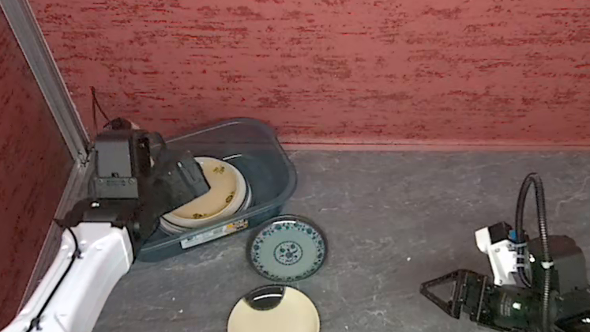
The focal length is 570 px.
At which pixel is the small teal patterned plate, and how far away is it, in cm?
(289, 248), 107.6 cm
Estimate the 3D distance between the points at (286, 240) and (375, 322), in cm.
23.4
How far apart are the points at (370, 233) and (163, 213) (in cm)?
45.0
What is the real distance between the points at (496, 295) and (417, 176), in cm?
46.6
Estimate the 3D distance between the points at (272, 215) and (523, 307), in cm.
52.2
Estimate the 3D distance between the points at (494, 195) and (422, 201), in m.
0.152
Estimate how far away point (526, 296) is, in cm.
74.8
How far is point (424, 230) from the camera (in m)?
1.112
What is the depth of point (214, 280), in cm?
103.3
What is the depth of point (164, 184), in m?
0.794
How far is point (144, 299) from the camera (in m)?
1.005
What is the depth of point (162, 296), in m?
1.003
